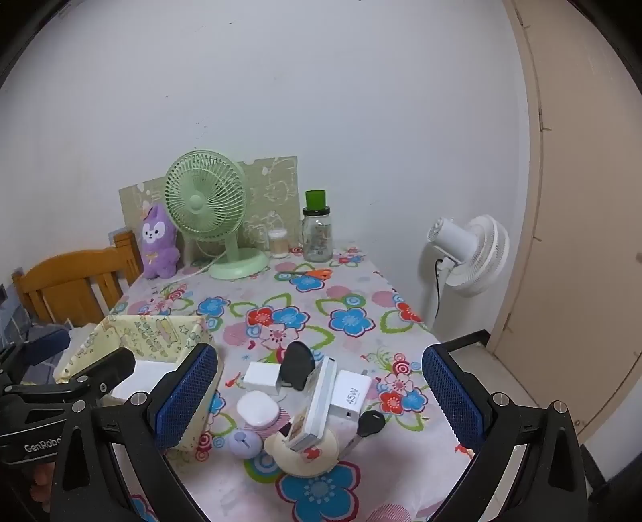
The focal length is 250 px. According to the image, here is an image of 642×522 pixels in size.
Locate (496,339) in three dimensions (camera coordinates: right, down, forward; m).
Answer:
(1.033, 0.373, 1.132)

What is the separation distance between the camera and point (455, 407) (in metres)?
0.07

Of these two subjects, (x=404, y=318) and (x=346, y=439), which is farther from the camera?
(x=404, y=318)

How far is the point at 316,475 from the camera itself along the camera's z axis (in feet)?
0.63

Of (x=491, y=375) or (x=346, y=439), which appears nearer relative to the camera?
(x=346, y=439)

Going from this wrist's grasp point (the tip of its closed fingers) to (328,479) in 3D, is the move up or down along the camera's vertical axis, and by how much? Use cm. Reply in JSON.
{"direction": "down", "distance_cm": 17.7}

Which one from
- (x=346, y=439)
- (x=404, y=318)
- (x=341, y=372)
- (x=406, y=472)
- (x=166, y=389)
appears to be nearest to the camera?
(x=166, y=389)

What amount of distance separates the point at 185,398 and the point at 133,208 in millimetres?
828

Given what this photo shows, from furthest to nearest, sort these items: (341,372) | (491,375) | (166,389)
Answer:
(491,375) → (341,372) → (166,389)

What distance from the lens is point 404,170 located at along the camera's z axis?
29.22 inches

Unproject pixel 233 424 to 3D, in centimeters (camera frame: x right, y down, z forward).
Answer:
(-10.7, 18.6, 25.5)

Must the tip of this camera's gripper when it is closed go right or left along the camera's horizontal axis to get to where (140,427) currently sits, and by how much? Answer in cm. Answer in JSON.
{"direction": "left", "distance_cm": 5.3}

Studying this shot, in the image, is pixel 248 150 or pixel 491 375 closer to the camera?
pixel 248 150

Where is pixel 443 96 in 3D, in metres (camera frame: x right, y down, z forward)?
(0.443, -0.633, 0.628)

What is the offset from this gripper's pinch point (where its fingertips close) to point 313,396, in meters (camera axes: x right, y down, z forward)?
(-0.007, 0.092, 0.110)

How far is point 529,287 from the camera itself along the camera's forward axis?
0.89 metres

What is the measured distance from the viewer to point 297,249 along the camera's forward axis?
77.3cm

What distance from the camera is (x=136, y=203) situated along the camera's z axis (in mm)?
620

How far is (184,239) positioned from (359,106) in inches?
27.32

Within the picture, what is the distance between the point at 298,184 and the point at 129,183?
56.9cm

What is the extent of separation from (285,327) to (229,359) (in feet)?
0.38

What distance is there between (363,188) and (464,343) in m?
1.11

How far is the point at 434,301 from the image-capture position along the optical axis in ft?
3.35

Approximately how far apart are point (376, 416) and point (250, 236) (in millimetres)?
643

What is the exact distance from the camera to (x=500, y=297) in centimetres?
110.3

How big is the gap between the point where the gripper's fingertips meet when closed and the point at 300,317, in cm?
33.5

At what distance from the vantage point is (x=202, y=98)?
0.53m
